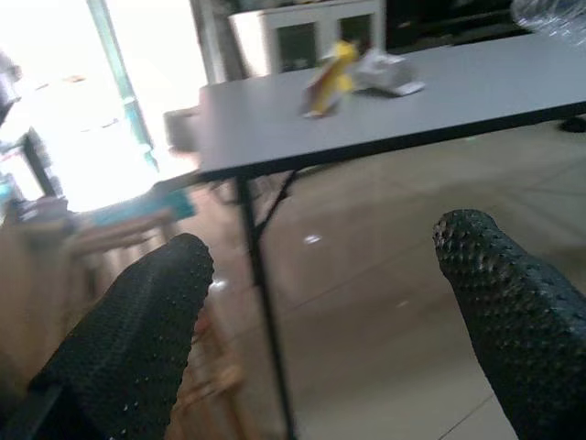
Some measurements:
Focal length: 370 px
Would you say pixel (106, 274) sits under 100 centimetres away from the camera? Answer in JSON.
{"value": true}

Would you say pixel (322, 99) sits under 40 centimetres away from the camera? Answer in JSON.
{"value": false}

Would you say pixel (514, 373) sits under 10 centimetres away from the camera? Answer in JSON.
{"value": true}

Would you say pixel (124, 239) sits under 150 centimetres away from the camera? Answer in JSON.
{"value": true}

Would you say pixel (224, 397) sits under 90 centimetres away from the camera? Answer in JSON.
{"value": true}

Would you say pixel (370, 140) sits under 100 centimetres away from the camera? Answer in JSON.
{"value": true}

